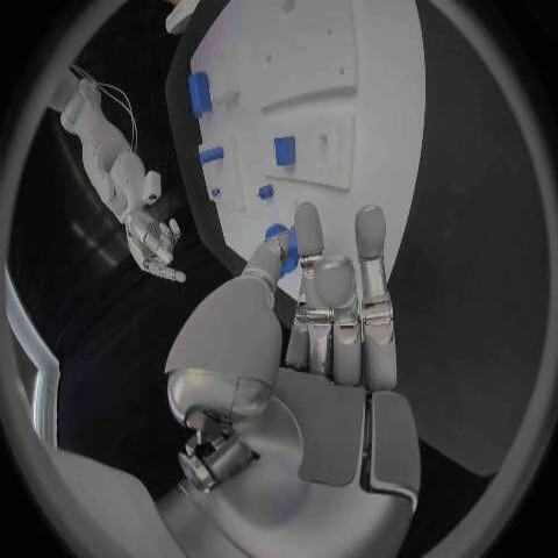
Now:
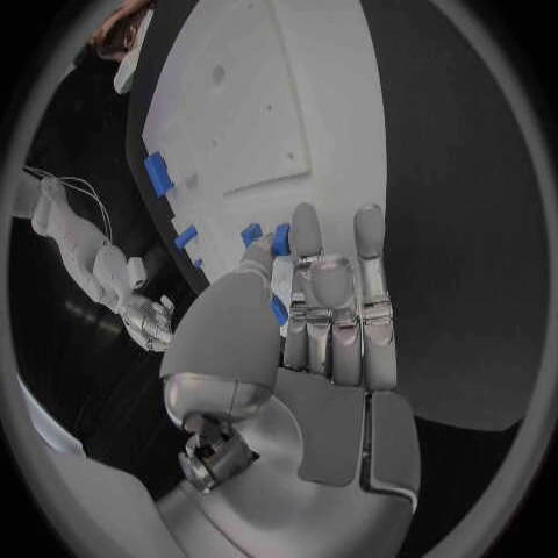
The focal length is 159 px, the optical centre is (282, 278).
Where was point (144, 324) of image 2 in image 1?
[146, 238]
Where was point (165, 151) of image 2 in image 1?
[213, 69]
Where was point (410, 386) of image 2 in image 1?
[412, 388]
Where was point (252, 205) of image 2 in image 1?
[291, 120]
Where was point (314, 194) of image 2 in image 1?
[357, 114]
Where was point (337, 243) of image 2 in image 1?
[373, 170]
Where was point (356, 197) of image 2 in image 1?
[398, 124]
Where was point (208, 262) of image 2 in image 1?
[227, 191]
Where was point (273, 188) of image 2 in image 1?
[317, 105]
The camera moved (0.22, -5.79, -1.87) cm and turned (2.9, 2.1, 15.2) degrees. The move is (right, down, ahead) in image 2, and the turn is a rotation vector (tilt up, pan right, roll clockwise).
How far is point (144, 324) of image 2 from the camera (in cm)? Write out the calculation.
Same point in image 1: (146, 238)
Lens distortion: too large to triangulate
Estimated depth ≈ 26.0 cm
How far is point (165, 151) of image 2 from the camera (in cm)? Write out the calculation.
Same point in image 1: (213, 69)
Lens distortion: too large to triangulate
Estimated depth ≈ 17.7 cm
